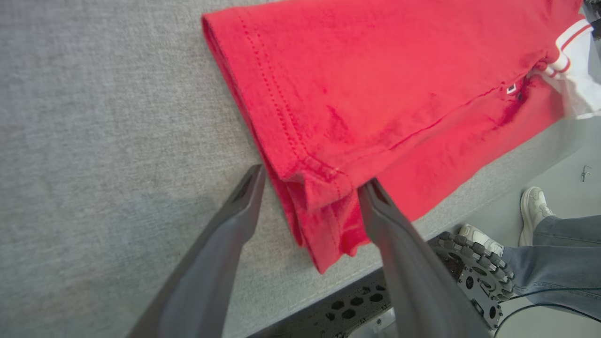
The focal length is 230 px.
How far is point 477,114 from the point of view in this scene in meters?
0.17

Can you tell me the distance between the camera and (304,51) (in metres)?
0.11

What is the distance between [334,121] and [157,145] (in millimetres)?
80

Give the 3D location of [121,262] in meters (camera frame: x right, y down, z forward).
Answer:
(-0.071, 0.040, 0.089)

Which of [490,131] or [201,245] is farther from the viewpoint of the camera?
[490,131]

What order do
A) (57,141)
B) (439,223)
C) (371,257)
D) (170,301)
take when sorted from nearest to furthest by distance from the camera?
(170,301), (57,141), (371,257), (439,223)

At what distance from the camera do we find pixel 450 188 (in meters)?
0.15

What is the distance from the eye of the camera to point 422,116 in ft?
0.44

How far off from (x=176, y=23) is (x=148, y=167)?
0.207ft

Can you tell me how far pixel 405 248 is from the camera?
0.223 ft

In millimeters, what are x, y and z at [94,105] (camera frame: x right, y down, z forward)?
(-78, -22, 85)

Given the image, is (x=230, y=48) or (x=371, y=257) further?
(x=371, y=257)

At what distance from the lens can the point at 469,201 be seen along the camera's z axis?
0.20m

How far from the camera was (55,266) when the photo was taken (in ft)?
0.26

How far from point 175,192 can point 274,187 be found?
0.04 m

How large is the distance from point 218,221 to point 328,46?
0.10 metres

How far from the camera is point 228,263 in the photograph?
0.07 meters

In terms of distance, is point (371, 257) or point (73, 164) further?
point (371, 257)

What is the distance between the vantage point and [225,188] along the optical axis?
10.6 cm

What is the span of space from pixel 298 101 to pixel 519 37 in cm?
23.9

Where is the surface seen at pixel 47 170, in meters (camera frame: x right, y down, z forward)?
(-0.091, 0.003, 0.079)

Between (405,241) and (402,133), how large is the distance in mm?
72

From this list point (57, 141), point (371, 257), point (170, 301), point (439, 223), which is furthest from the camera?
point (439, 223)
